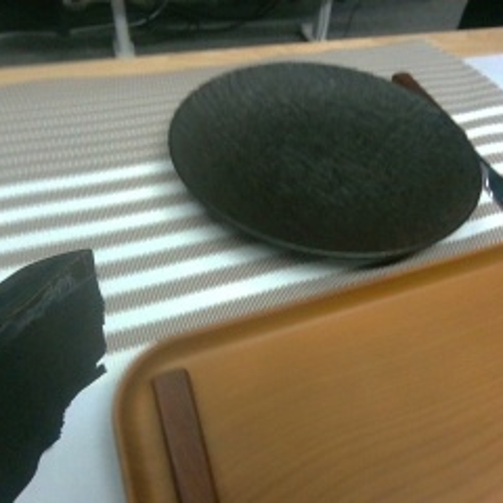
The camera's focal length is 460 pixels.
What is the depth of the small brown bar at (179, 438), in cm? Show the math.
Real span ≈ 1.5 cm
Opposite edges: (166, 442), (203, 434)
Span in pixels = √((203 - 166)² + (442 - 434)²) = 38 px
Distance = focal length × real span / span in pixels = 460 × 1.5 / 38 = 18.2 cm
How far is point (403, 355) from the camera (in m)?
0.227
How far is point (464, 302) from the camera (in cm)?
25.3
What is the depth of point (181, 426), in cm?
18.5
